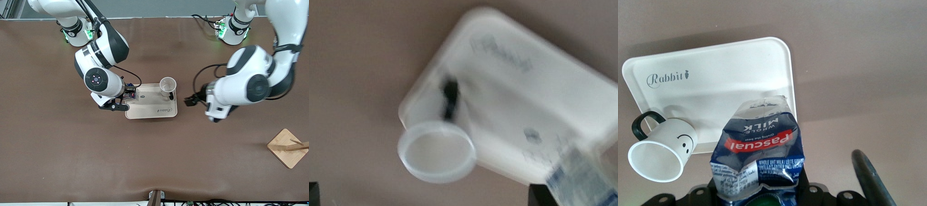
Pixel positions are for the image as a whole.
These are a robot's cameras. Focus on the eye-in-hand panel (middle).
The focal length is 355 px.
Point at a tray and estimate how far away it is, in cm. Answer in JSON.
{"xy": [553, 93], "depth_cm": 50.2}
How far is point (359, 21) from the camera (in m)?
0.44
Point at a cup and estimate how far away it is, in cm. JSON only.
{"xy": [437, 152], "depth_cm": 45.9}
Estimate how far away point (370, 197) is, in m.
0.61
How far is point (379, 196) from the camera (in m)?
0.61
